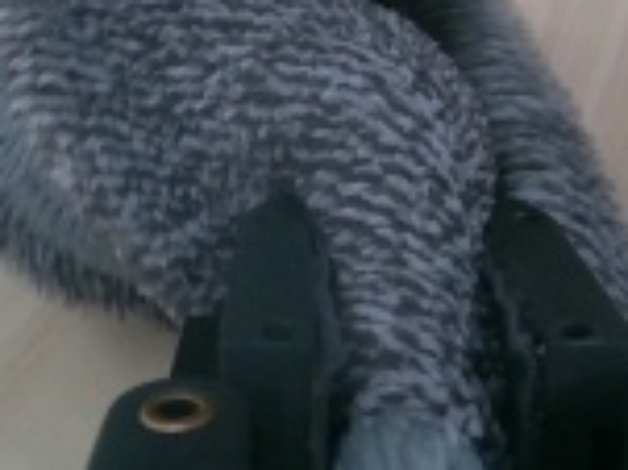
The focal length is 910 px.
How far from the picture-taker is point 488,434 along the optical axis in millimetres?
79

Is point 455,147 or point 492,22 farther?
point 492,22

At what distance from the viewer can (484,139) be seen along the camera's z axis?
3.94 inches

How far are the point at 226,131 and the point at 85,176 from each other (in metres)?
0.015

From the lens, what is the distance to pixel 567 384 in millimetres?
74

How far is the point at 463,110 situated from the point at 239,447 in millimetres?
48

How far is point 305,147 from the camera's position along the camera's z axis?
0.088 m

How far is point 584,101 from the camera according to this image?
0.201 m

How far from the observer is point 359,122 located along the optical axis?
89 millimetres

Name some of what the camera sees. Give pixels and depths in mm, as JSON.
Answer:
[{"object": "grey fuzzy knitted cloth", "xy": [230, 110], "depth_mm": 87}]

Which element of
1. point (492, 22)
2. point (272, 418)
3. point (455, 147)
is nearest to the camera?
point (272, 418)

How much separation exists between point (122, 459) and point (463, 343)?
0.111 ft

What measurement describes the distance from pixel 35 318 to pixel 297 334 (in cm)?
10.0

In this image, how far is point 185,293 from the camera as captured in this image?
93mm

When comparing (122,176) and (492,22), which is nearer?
(122,176)

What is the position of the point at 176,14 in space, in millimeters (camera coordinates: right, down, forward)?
(-14, -22, 88)

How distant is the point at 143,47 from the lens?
88 millimetres

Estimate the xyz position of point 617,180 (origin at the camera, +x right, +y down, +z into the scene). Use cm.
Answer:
(6.3, -1.1, 18.9)
